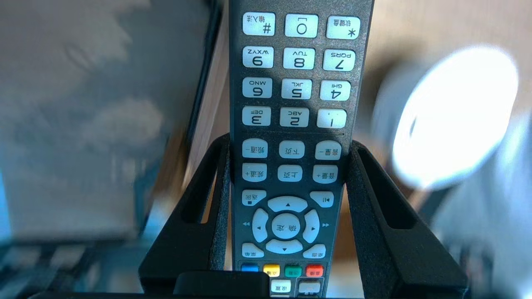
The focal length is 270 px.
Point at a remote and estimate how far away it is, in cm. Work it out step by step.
Pixel: (276, 229)
Edge pixels: (231, 148), (349, 148)
Span in the image = 349 - 231 = 118 px
True span: about 5.1 cm
Depth = focal length * true span / span in the image = 270 * 5.1 / 118 = 11.7 cm
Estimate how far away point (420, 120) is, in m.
0.17
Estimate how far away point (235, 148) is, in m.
0.12
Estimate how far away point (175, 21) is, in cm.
69.1
